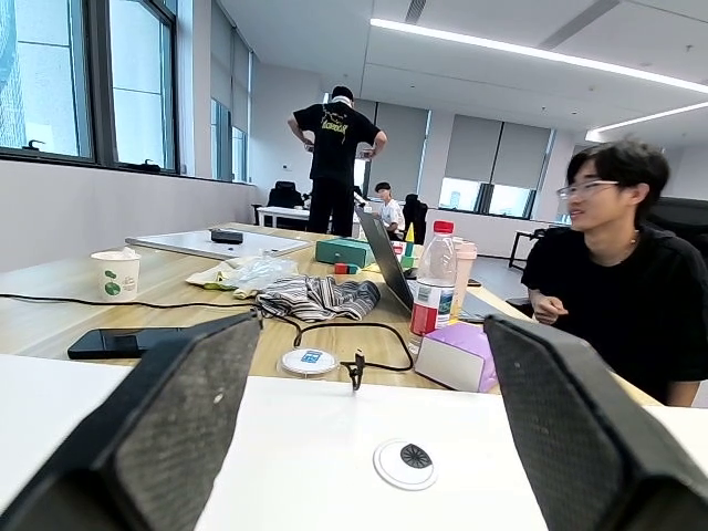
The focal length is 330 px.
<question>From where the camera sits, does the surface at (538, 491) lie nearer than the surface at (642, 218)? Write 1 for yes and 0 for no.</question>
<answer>1</answer>
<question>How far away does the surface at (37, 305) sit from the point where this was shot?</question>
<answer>about 51.9 centimetres</answer>
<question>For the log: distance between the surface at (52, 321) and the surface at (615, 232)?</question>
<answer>about 115.4 centimetres</answer>
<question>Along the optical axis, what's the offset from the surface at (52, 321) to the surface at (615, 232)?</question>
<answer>about 36.7 centimetres</answer>
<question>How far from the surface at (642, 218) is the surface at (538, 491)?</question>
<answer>about 103.4 centimetres</answer>
